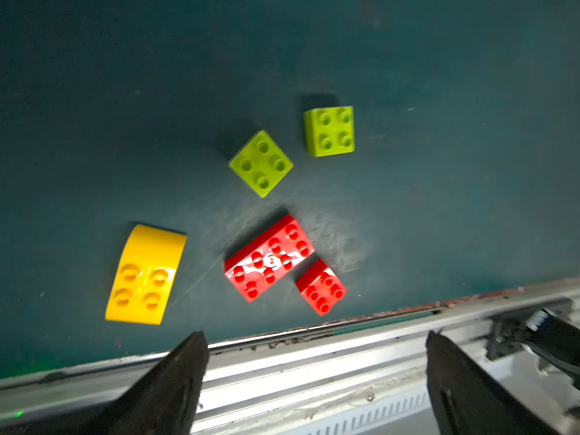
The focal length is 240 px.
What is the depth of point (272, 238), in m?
0.178
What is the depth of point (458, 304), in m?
0.304
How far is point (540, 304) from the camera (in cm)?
36.3
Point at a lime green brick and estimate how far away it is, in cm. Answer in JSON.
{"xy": [260, 162], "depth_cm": 16.5}
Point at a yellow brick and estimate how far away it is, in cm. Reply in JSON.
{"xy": [154, 247], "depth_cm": 15.9}
